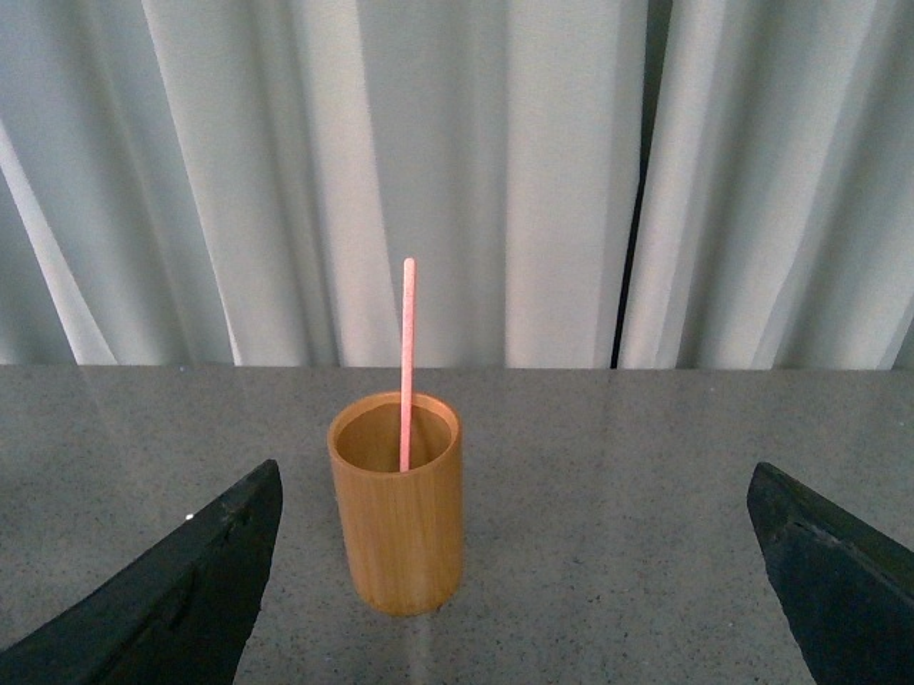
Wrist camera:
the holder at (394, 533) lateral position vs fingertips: 46 mm to the left
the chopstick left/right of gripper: left
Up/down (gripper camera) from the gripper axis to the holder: down
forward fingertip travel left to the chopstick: 240 mm
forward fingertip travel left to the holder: 159 mm
